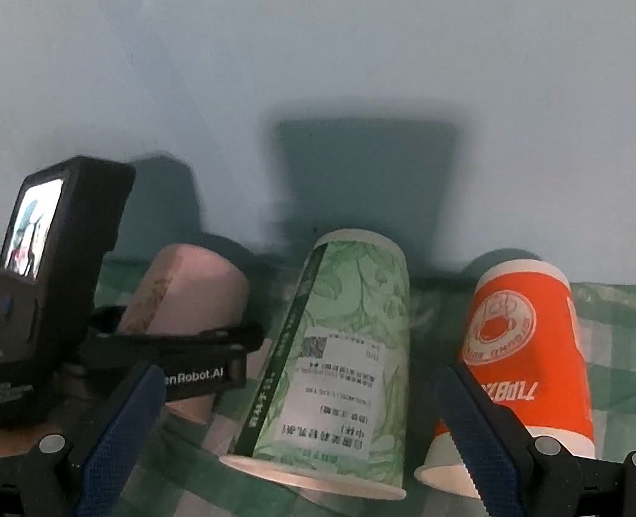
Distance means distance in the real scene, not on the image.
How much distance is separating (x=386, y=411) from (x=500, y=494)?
0.268ft

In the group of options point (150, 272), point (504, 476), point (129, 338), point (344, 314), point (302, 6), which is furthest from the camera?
point (150, 272)

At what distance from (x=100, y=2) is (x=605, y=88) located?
0.213m

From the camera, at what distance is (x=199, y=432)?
0.719 feet

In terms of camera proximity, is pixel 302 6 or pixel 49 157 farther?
pixel 49 157

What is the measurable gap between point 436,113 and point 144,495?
0.277m

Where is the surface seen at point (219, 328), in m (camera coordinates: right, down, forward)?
(-0.055, 0.039, 0.205)

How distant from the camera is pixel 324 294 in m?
0.179

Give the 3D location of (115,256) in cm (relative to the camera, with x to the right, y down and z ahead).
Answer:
(-18.9, -0.3, 32.0)

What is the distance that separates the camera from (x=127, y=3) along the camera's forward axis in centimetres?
11.9

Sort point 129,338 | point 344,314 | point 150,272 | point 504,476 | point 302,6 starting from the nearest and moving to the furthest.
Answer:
point 504,476, point 302,6, point 129,338, point 344,314, point 150,272

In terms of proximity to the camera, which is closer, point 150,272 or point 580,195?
point 580,195

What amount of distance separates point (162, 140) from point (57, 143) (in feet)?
0.302

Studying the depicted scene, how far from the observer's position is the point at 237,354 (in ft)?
0.577

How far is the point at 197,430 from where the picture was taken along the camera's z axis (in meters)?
0.220

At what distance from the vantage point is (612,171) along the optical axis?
13.6 centimetres

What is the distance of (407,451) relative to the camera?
0.188 m

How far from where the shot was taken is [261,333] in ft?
0.784

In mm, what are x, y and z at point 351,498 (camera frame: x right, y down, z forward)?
(20, 133, 179)

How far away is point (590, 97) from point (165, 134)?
0.205 metres

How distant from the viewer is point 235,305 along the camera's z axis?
0.230 meters

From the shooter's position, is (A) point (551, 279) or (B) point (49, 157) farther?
(B) point (49, 157)

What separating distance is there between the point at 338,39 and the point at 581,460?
0.154 meters
